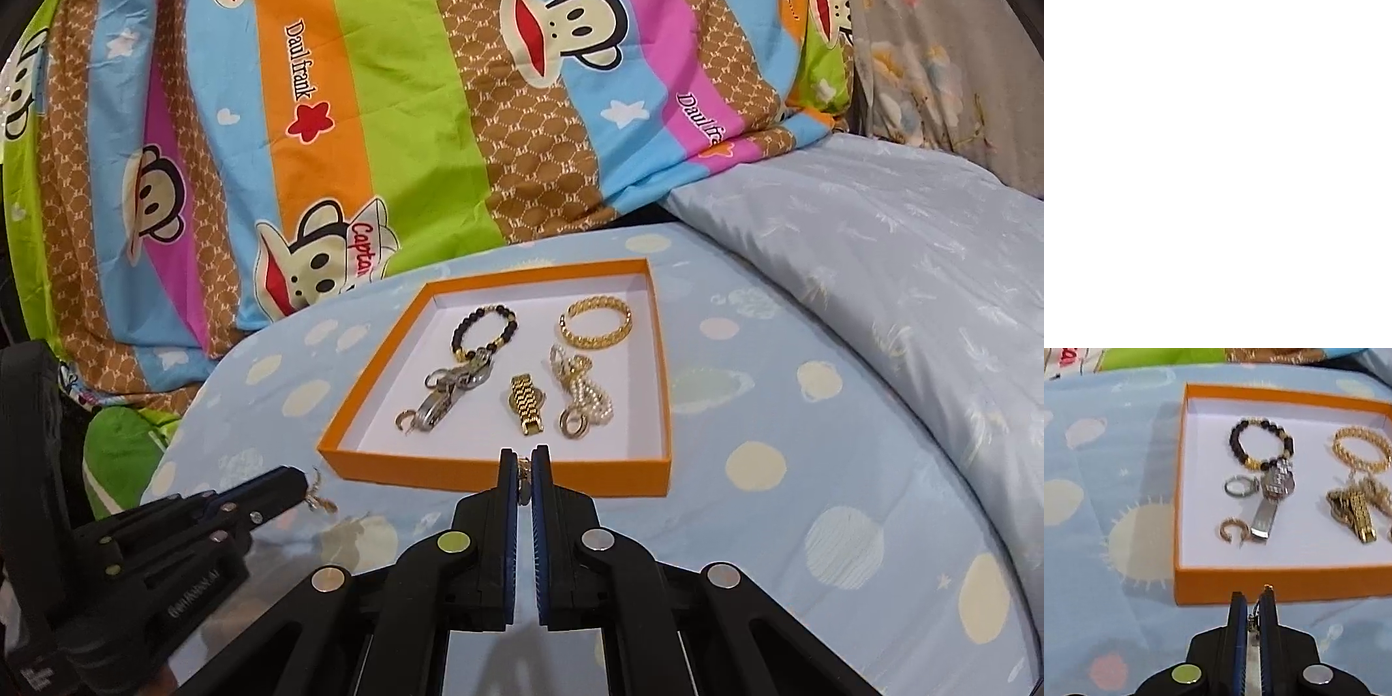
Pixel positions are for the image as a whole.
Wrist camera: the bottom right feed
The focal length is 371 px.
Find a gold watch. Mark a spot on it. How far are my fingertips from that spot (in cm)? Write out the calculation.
Where the fingertips would meet: pixel (1250, 602), depth: about 13.1 cm
Gold watch: pixel (1353, 512), depth: about 24.3 cm
Ahead = object depth - fingertip depth = 24.3 - 13.1 = 11.2 cm
Right of the fingertips: about 6.9 cm
Down from the fingertips: about -3.0 cm
Total distance = sqrt(ahead^2 + right^2 + down^2) = sqrt(11.2^2 + 6.9^2 + (-3.0)^2) = 13.5 cm
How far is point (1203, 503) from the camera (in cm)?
24.4
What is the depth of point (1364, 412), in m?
0.35
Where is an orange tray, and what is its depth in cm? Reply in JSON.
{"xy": [1330, 580], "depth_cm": 18.4}
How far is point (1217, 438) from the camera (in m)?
0.30
